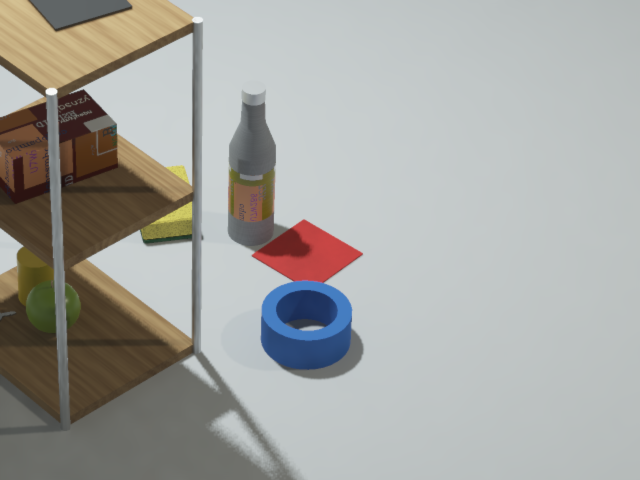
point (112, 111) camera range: 3.42 metres
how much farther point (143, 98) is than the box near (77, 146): 0.59 metres
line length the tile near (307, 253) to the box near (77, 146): 0.45 metres
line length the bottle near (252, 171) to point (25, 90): 0.47 metres
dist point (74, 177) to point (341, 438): 0.44 metres
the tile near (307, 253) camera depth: 3.19 metres
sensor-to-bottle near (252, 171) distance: 3.12 metres
